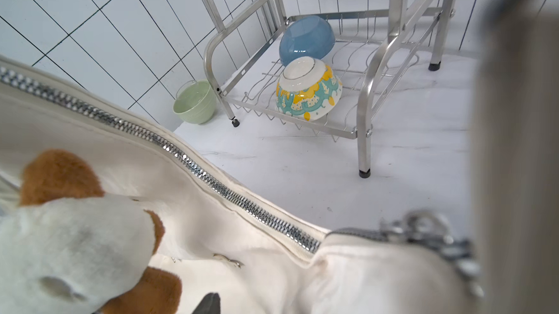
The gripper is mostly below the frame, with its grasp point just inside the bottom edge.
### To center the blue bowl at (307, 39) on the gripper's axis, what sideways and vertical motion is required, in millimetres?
69 millimetres right, then 132 millimetres up

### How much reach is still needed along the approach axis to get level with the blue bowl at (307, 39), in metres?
0.403 metres

